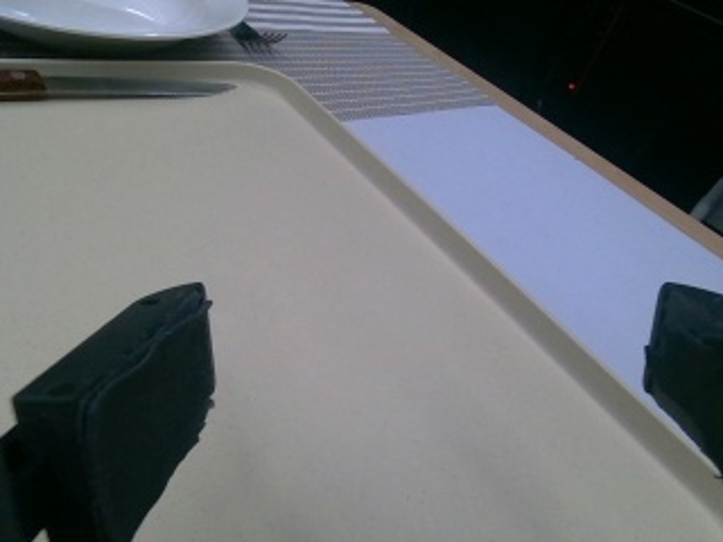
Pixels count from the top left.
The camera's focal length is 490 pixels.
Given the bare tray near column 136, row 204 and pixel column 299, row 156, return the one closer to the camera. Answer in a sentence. That's the bare tray near column 136, row 204.
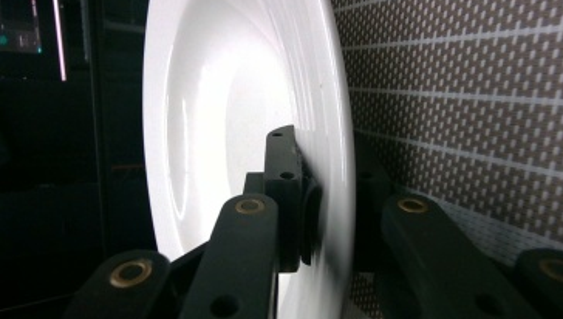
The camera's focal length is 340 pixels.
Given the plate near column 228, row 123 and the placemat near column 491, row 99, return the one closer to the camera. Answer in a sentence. That's the placemat.
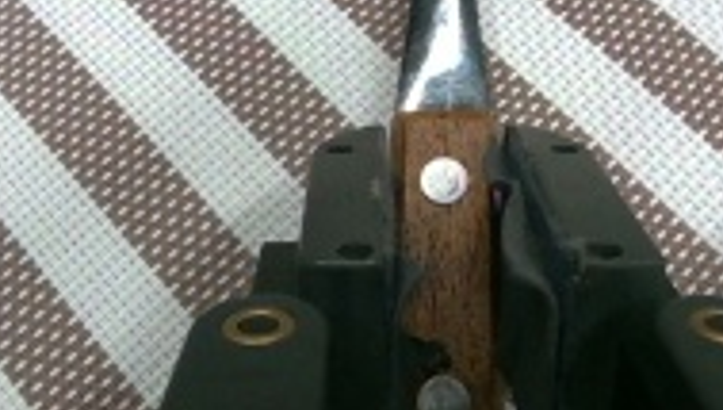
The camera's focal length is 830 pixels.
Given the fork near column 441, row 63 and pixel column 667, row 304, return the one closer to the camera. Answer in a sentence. That's pixel column 667, row 304.
